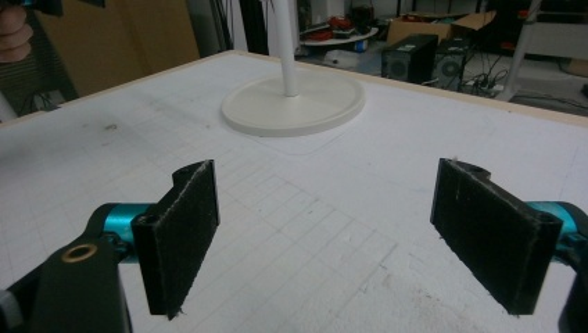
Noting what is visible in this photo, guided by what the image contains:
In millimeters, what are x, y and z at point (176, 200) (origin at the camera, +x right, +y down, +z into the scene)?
(-29, 9, 76)

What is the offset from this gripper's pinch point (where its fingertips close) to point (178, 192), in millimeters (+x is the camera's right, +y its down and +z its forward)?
(-39, 0, -33)

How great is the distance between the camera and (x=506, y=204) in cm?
7.0

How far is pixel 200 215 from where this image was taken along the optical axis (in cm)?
8.8

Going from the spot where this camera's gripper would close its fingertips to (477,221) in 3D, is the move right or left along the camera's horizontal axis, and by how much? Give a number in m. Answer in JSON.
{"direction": "right", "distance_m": 0.040}

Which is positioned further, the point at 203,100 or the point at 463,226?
the point at 203,100

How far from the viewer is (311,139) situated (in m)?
0.354

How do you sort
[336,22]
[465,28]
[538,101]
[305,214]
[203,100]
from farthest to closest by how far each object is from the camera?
1. [336,22]
2. [465,28]
3. [538,101]
4. [203,100]
5. [305,214]

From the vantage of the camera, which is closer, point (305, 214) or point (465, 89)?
point (305, 214)

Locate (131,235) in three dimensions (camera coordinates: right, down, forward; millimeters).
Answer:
(-39, 17, 72)

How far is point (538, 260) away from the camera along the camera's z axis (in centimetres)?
6.5

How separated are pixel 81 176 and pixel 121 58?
5.689ft

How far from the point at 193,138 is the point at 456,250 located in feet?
1.154

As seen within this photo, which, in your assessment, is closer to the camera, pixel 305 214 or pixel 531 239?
pixel 531 239

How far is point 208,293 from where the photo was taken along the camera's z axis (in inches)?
7.92

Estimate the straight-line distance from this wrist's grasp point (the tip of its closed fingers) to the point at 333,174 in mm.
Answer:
184

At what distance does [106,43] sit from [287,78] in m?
1.732

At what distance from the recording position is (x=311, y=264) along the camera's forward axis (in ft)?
0.694

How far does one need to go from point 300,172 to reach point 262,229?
3.13 inches

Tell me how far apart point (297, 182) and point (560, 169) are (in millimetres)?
235

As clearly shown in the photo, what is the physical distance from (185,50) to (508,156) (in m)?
2.106

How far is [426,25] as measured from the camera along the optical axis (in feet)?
7.126

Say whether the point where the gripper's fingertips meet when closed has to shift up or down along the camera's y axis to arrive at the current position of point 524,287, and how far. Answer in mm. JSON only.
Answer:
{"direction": "down", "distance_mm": 21}

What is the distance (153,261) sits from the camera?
6.6 centimetres

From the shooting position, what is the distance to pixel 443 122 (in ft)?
1.159

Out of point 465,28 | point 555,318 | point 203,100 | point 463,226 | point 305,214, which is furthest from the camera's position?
point 465,28

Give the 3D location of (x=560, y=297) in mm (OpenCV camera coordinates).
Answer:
(156, 77, 175)
